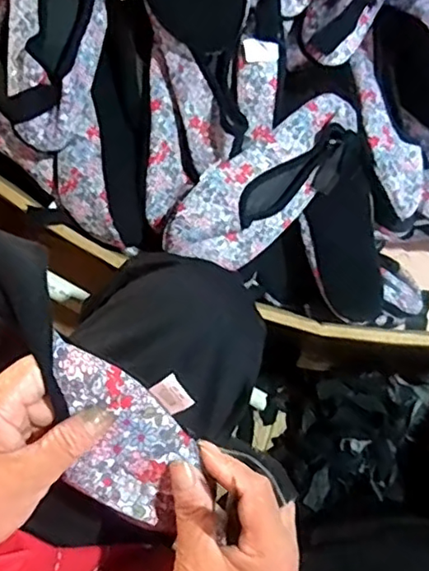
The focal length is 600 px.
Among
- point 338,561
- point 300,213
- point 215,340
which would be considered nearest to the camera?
point 215,340

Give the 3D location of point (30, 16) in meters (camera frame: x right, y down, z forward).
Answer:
(-0.179, -0.260, 0.601)

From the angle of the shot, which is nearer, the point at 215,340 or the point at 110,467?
the point at 110,467

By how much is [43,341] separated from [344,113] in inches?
18.53

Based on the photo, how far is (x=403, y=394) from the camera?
2.481 feet

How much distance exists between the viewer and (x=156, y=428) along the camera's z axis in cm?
33.4

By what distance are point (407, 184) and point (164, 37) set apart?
1.017ft

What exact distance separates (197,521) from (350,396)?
0.47 m

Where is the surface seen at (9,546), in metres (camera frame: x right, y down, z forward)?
(-0.137, 0.175, 0.381)

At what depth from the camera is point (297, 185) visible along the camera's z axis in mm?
648

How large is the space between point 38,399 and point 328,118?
0.47 metres

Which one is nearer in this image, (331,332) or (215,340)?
(215,340)

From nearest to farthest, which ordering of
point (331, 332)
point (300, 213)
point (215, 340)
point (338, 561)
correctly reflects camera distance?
point (215, 340) < point (338, 561) < point (331, 332) < point (300, 213)

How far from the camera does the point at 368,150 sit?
26.96 inches

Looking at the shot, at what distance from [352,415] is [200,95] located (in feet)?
1.38

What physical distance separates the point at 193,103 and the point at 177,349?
0.31 meters

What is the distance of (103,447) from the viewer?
1.106ft

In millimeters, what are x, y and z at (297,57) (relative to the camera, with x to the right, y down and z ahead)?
(98, -269, 742)

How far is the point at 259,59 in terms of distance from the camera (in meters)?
0.64

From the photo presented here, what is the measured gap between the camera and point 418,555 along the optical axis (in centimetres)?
48.3

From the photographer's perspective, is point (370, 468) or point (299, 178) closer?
point (299, 178)

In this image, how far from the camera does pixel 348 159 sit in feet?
2.13

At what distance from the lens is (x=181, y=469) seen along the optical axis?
13.13 inches
